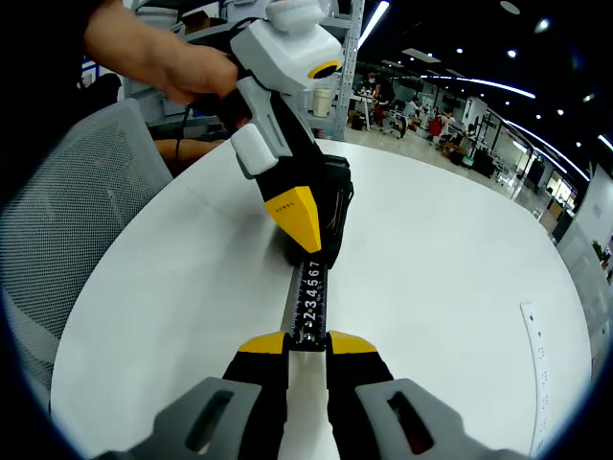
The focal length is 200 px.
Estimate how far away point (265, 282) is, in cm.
17.1
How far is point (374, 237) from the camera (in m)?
0.229
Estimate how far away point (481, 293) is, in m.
0.179
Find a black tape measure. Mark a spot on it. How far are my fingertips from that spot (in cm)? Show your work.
Where the fingertips would meet: pixel (318, 330), depth ~ 12.5 cm
Black tape measure: pixel (307, 333), depth ~ 11.7 cm
Ahead = object depth - fingertip depth = 11.7 - 12.5 = -0.8 cm
Right of the fingertips ~ -0.7 cm
Down from the fingertips ~ -0.2 cm
Total distance = sqrt(ahead**2 + right**2 + down**2) = sqrt((-0.8)**2 + (-0.7)**2 + (-0.2)**2) = 1.1 cm
